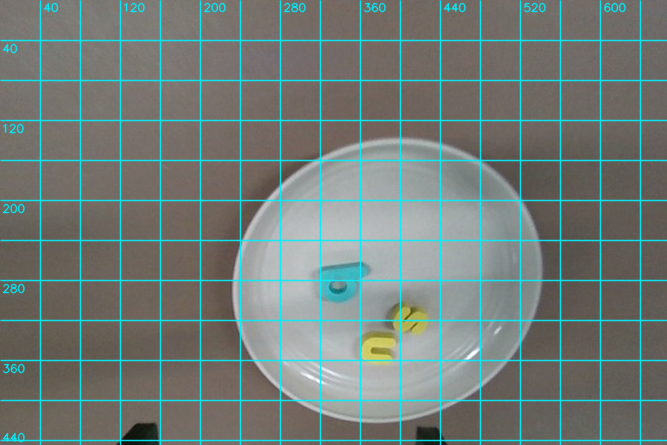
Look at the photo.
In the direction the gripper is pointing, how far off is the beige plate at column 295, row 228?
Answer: Approx. 13.1 centimeters
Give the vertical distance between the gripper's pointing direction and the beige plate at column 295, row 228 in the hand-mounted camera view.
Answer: Up 7.5 centimeters
